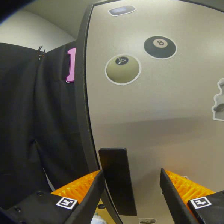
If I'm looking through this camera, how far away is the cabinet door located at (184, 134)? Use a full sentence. As far as I can tell, the cabinet door located at (184, 134) is 12.5 cm from the camera.
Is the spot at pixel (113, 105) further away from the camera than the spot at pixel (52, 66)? nope
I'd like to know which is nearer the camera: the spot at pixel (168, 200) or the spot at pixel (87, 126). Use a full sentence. For the spot at pixel (168, 200) versus the spot at pixel (87, 126), closer to the camera is the spot at pixel (168, 200).
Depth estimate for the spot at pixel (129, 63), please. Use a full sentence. The spot at pixel (129, 63) appears at a camera distance of 14.4 cm.
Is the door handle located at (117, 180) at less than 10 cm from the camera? nope
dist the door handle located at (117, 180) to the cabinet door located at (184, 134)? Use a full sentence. Going straight from the door handle located at (117, 180) to the cabinet door located at (184, 134) covers 11.9 cm.
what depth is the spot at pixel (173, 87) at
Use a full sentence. Measured from the camera, the spot at pixel (173, 87) is 12.9 cm away.
